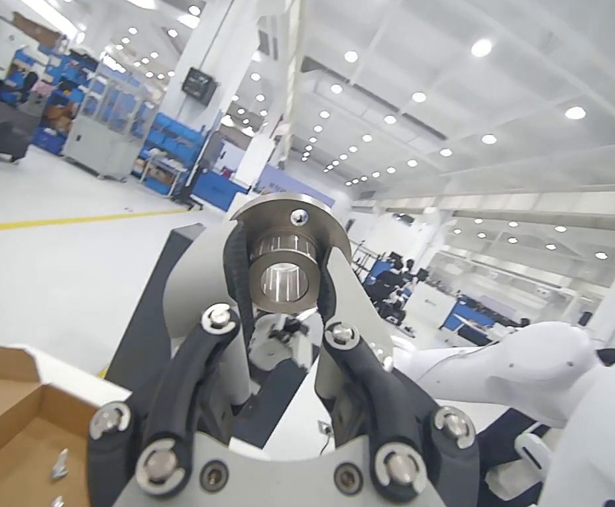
**From where this photo was taken, how far away is the spot at [562, 169]?**
From where the picture was taken, the spot at [562, 169] is about 6.23 m away.

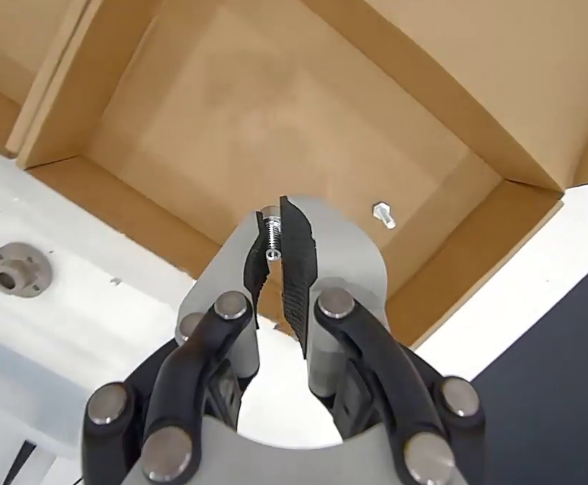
**From where this photo was taken, how far away is the bolt @ [270, 232]?**
From where the picture was taken, the bolt @ [270, 232] is about 0.13 m away.

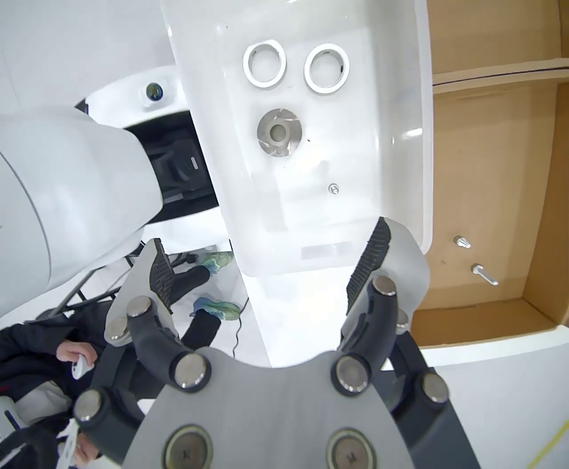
**From where this photo was taken, how far away is the metal disc @ [278, 132]?**
From where the picture was taken, the metal disc @ [278, 132] is about 0.25 m away.

